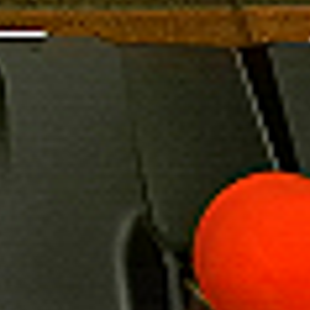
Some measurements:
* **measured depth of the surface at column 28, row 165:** 44 centimeters
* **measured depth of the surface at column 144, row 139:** 53 centimeters
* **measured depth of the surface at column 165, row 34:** 86 centimeters
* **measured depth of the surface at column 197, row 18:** 88 centimeters
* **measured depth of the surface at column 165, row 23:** 86 centimeters
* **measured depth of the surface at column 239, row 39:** 92 centimeters
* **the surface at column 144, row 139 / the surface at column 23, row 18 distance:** 38 centimeters
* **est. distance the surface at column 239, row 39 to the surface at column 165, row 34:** 16 centimeters
